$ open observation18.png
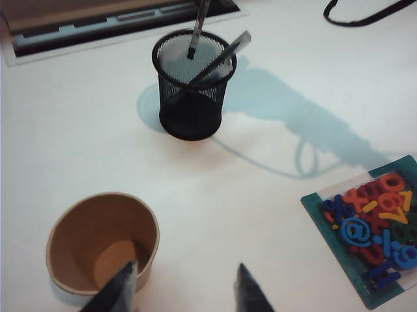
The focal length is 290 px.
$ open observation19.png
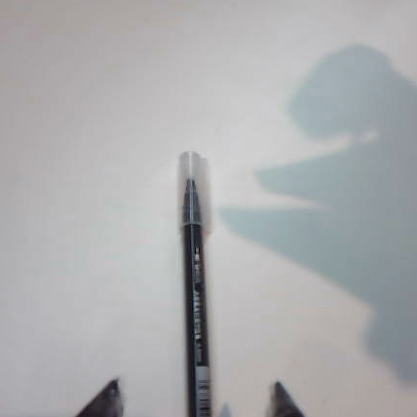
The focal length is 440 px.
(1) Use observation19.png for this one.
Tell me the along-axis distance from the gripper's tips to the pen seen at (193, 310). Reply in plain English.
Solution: Around 5.8 cm forward.
